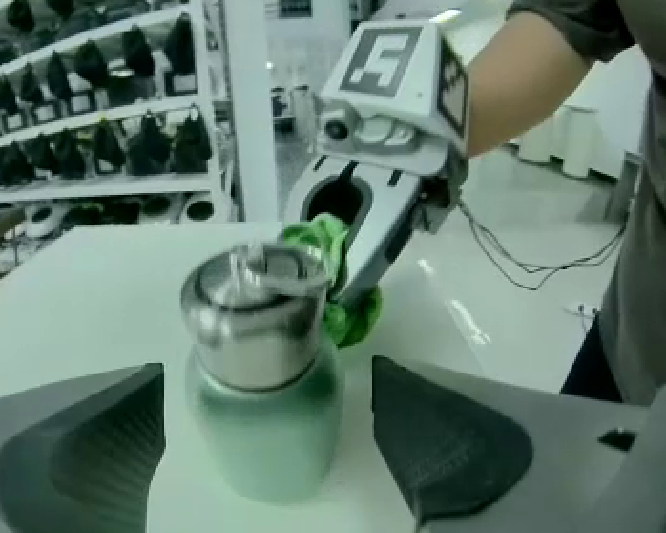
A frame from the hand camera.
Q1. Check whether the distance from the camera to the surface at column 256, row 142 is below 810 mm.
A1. no

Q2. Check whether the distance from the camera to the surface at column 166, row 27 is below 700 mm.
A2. no

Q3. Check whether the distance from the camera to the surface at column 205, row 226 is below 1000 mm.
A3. yes

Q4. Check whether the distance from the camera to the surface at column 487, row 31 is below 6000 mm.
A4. yes

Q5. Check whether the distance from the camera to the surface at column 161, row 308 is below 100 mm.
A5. no

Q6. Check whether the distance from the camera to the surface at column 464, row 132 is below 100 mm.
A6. no

